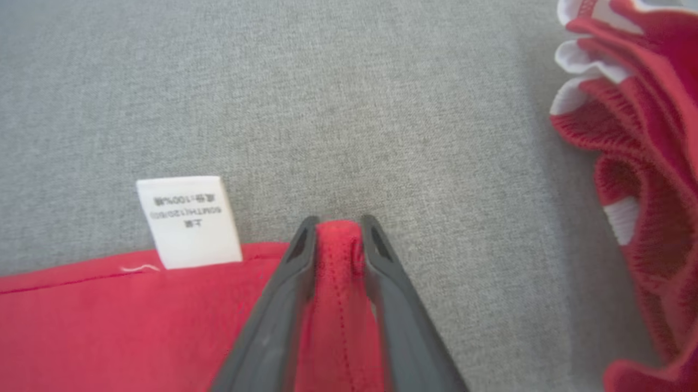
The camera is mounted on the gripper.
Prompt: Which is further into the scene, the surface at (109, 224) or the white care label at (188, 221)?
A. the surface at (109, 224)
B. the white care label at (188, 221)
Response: A

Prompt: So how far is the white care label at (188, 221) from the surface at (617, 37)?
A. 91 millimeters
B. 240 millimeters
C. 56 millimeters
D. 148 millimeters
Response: D

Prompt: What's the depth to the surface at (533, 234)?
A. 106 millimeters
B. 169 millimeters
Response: A

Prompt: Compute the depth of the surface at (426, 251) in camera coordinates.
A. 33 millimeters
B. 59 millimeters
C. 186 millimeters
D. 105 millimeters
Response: D

